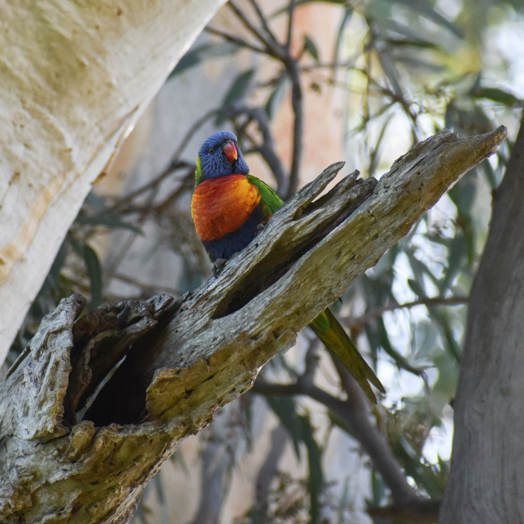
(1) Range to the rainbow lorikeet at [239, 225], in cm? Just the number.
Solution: 75.3
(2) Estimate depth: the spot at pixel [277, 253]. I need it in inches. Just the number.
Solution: 22.2
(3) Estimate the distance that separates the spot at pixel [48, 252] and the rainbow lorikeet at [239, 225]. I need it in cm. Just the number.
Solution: 19.5
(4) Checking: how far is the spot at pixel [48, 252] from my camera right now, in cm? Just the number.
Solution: 60.6
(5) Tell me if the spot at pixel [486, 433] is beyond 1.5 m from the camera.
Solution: No
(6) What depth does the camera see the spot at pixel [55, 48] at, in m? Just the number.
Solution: 0.589
